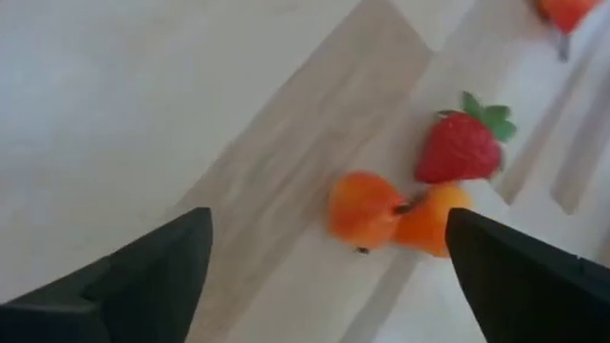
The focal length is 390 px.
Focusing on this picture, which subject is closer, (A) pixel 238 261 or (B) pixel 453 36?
(A) pixel 238 261

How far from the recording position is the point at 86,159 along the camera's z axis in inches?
5.14

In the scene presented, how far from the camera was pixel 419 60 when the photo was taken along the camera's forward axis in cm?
18.6

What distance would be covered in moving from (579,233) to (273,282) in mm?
191

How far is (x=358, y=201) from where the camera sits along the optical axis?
149mm

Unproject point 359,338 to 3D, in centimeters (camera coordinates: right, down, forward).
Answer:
(2.4, 7.3, 17.1)

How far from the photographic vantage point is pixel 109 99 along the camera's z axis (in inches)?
5.25

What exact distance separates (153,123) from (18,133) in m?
0.041

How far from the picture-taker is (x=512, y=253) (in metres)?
0.080

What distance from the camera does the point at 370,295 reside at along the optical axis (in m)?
0.174

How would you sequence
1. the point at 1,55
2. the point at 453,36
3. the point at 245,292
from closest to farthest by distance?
the point at 1,55 < the point at 245,292 < the point at 453,36

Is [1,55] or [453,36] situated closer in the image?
[1,55]

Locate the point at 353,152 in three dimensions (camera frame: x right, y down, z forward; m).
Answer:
(0.021, -0.009, 0.171)

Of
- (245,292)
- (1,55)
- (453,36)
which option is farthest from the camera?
(453,36)

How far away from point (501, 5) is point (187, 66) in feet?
0.572

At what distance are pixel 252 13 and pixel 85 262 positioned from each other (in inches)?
4.37

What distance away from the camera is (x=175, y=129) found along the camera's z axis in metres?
0.142

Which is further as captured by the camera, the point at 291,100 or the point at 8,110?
the point at 291,100

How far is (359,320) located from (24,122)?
0.487 ft

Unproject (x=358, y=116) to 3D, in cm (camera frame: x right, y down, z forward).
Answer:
(2.4, -2.5, 17.3)

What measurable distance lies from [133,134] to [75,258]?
0.150ft

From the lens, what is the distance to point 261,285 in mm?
154

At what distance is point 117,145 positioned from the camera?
5.29 inches
